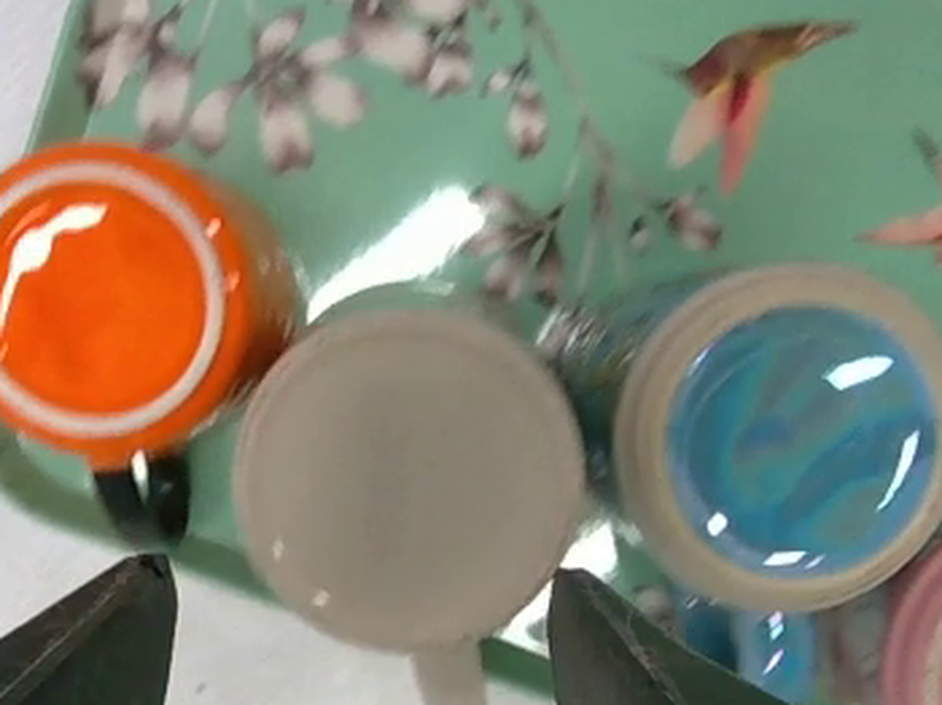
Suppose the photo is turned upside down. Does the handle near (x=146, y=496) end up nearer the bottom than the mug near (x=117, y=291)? no
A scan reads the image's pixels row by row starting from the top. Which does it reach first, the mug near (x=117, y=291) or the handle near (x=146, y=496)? the mug
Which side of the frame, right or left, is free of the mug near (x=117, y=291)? right
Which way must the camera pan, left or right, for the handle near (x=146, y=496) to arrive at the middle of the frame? left
